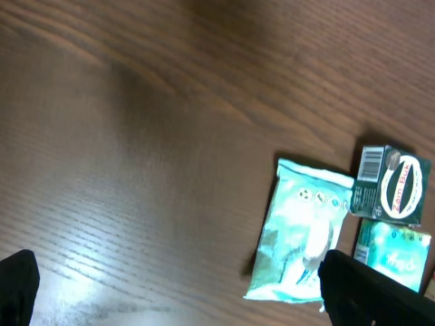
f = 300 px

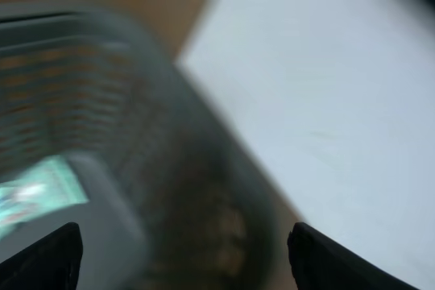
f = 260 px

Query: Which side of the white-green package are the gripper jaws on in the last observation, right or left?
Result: Right
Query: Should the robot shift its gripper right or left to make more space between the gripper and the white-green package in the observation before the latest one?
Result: Left
